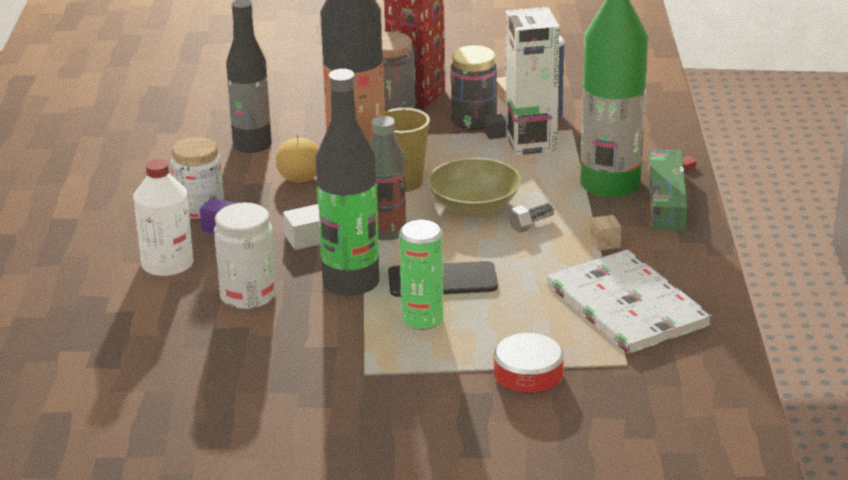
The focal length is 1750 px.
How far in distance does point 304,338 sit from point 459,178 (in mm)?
427

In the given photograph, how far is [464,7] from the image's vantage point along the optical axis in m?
3.107

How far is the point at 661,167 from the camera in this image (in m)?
2.505

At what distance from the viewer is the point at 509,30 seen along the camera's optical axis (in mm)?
2562

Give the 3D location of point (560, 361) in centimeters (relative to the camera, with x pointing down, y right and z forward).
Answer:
(14.6, 16.4, 209.8)

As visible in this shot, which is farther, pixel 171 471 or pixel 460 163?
pixel 460 163

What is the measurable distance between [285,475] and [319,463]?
0.140ft

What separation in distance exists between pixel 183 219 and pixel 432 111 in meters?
0.572

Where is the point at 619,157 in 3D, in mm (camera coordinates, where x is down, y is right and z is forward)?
(-116, 276, 2472)

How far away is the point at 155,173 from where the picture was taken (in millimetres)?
2291

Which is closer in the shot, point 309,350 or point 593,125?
point 309,350

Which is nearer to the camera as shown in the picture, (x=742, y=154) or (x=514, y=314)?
(x=514, y=314)

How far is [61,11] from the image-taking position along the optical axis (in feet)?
10.249

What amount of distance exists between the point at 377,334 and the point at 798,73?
9.541 feet

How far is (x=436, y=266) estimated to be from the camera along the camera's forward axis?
217.6 centimetres

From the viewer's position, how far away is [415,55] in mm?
2723

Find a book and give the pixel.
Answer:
(628, 301)

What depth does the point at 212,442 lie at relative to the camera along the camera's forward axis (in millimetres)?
2030
